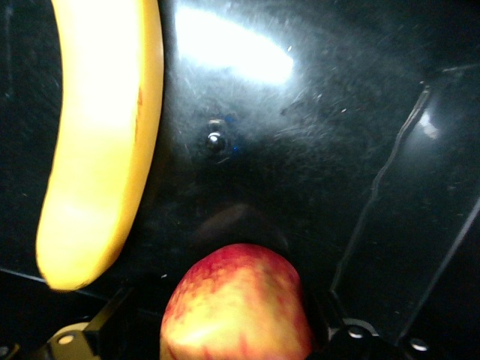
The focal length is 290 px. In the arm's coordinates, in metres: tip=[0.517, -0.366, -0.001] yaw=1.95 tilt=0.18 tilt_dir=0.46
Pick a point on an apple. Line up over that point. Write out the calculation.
Apple: at (235, 307)
Going straight down, the gripper lands at: (224, 289)
Offset right in the image ~ 0.007 m
Offset up in the image ~ 0.029 m, ignoring height (the point only appears below the landing spot because of the viewpoint)
Image right, in the arm's axes = (cos(yaw), sin(yaw)) = (cos(1.95), sin(1.95)) = (-0.370, 0.929)
Image up, in the arm's axes = (-sin(yaw), cos(yaw)) = (-0.929, -0.370)
Move = offset right * image right + offset up * image up = 0.007 * (-0.370, 0.929) + 0.029 * (-0.929, -0.370) = (-0.030, -0.004) m
Goal = tip + move = (0.517, -0.366) + (-0.030, -0.004) = (0.487, -0.370) m
Length of the move = sqrt((-0.030)**2 + (-0.004)**2) = 0.030 m
Lined up already (within 0.02 m)? 0.030 >= 0.02, so no
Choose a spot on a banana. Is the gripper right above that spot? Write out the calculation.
Banana: at (110, 37)
Going straight down, the gripper lands at: (224, 289)
Offset right in the image ~ -0.033 m
Offset up in the image ~ 0.127 m
Image right, in the arm's axes = (cos(yaw), sin(yaw)) = (cos(1.95), sin(1.95)) = (-0.370, 0.929)
Image up, in the arm's axes = (-sin(yaw), cos(yaw)) = (-0.929, -0.370)
Move = offset right * image right + offset up * image up = -0.033 * (-0.370, 0.929) + 0.127 * (-0.929, -0.370) = (-0.106, -0.078) m
Goal = tip + move = (0.517, -0.366) + (-0.106, -0.078) = (0.411, -0.444) m
Length of the move = sqrt((-0.106)**2 + (-0.078)**2) = 0.132 m
Lined up (within 0.02 m)? 0.132 >= 0.02, so no
